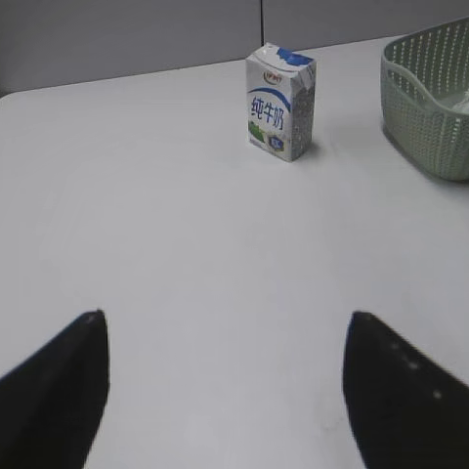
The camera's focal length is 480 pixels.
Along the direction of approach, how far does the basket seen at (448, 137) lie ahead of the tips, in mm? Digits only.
312

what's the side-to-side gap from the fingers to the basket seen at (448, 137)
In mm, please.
right 195

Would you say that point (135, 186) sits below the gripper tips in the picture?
no

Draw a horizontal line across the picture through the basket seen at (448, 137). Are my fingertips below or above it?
below

